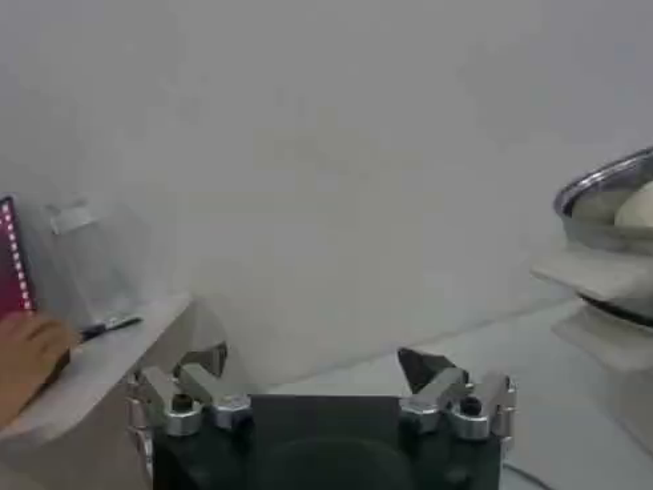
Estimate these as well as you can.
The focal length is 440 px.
point <224, 223> vs point <591, 438> closest	point <591, 438>
foreground pick, point <315, 254> vs point <152, 341>	point <152, 341>
dist point <591, 438> to point <80, 256> (cm)	70.5
camera-to-point <333, 195> distance (cm)	66.6
